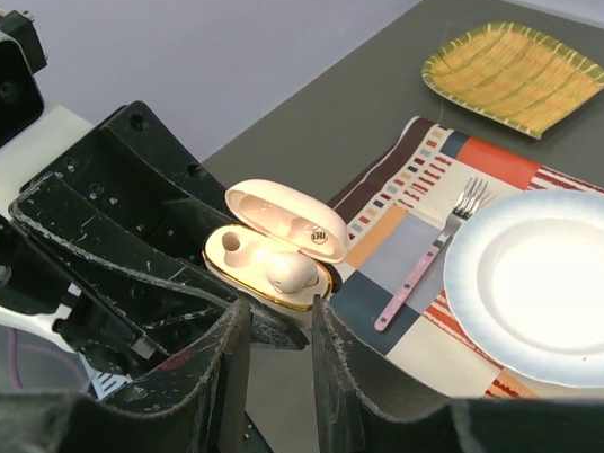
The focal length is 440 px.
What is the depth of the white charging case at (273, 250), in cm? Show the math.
Actual size ≈ 4.2 cm
Edge pixels: (252, 294), (302, 193)
Size in pixels = √((302 − 252)² + (294 − 193)²) = 113 px
Depth = focal length × actual size / size in pixels = 440 × 4.2 / 113 = 16.4 cm
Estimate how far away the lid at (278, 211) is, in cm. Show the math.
Actual size ≈ 4.9 cm
Edge pixels: (231, 188), (347, 244)
Size in pixels = √((347 − 231)² + (244 − 188)²) = 129 px
Depth = focal length × actual size / size in pixels = 440 × 4.9 / 129 = 16.7 cm
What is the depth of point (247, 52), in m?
0.687
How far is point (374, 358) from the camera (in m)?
0.094
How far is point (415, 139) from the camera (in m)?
0.586
